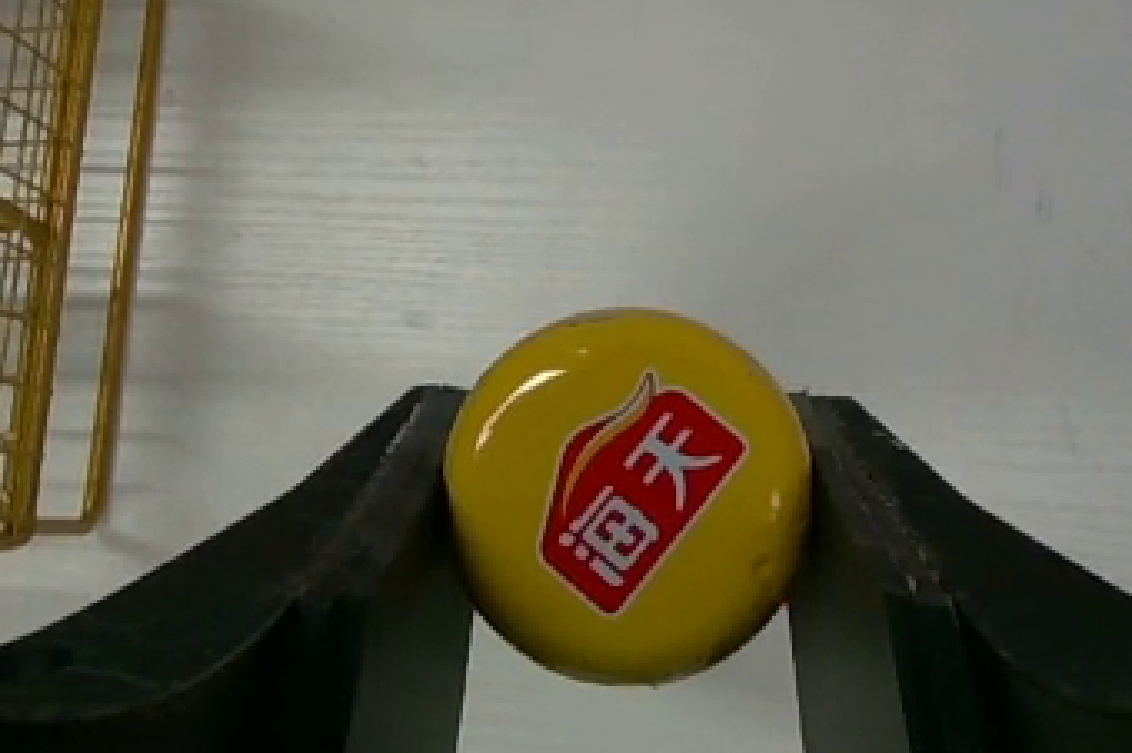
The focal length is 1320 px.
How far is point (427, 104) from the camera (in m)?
0.319
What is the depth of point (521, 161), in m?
0.315
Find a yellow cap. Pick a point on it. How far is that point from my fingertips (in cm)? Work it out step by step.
Where the fingertips would meet: pixel (628, 422), depth ~ 14.9 cm
Yellow cap: pixel (627, 458), depth ~ 11.1 cm
Forward = object depth - fingertip depth = 11.1 - 14.9 = -3.8 cm
Right of the fingertips ~ 0.0 cm
Down from the fingertips ~ -0.2 cm
Distance = sqrt(forward**2 + right**2 + down**2) = sqrt((-3.8)**2 + 0.0**2 + (-0.2)**2) = 3.8 cm
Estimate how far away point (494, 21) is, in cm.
32.4
